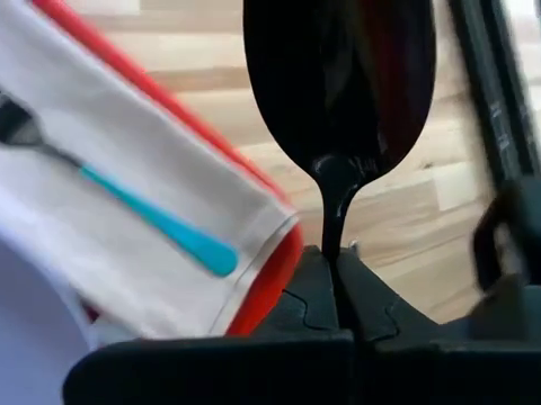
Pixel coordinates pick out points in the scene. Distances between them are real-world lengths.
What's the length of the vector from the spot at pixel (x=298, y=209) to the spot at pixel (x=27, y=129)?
17.5 centimetres
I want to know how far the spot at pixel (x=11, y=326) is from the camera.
19.7 centimetres
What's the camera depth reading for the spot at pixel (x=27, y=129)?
21.3 centimetres
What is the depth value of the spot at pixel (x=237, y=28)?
27.7 centimetres
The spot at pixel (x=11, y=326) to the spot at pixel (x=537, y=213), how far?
26.5 centimetres
